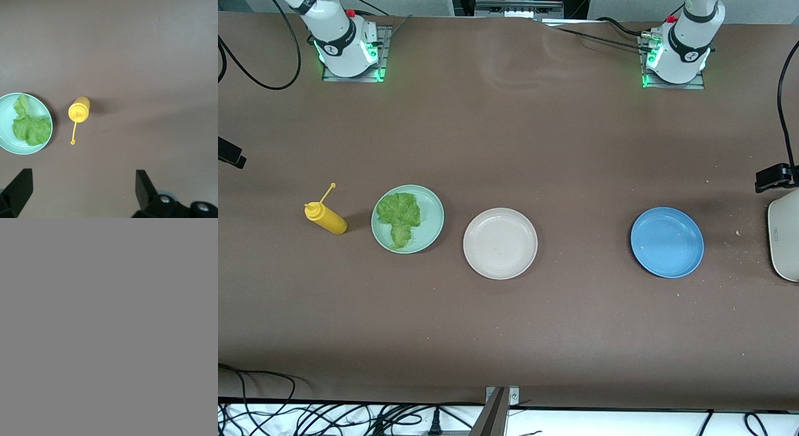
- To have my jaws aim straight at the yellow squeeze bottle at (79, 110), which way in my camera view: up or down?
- Up.
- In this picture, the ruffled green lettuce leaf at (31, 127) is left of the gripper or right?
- Left.
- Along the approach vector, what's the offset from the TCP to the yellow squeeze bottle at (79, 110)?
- 24.7 centimeters.
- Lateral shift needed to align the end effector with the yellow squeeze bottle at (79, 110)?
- Left 2.9 centimeters.
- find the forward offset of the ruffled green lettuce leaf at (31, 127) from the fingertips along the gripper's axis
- 38.7 centimeters.
